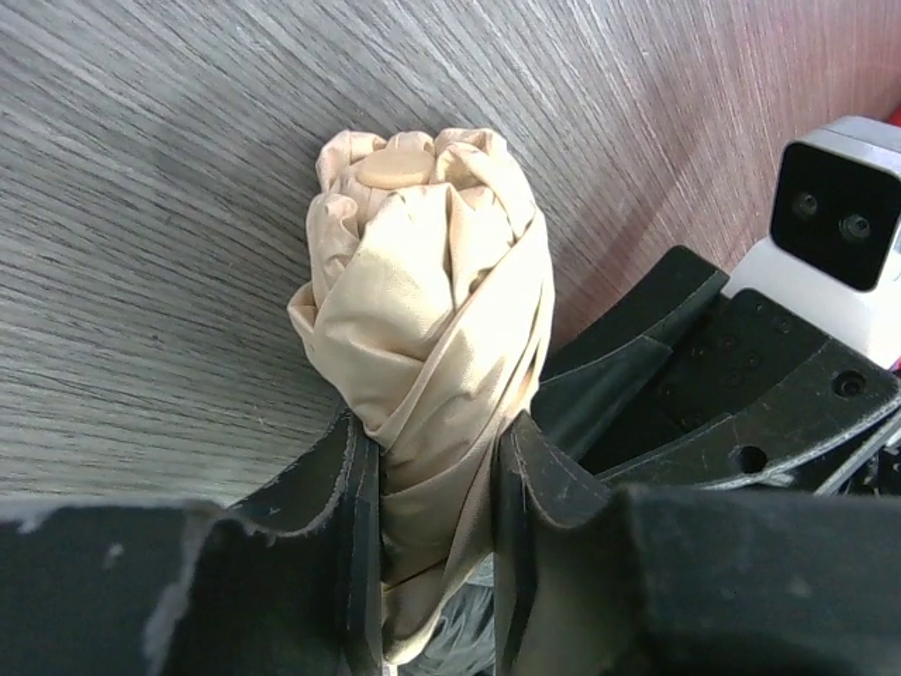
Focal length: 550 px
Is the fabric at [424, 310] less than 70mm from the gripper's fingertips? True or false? true
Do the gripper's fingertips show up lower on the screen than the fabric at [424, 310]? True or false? true
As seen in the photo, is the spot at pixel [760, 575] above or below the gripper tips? below
